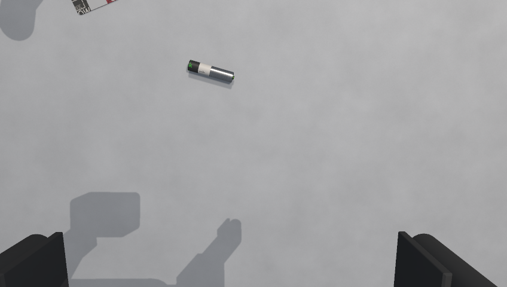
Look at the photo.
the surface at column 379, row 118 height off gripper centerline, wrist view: Up by 3 cm.
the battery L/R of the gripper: Left.
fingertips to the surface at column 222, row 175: 21 cm.
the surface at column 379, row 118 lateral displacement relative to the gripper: Right by 14 cm.
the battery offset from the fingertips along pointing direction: 20 cm.
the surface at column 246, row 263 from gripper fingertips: 25 cm.
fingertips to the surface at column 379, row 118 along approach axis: 21 cm.
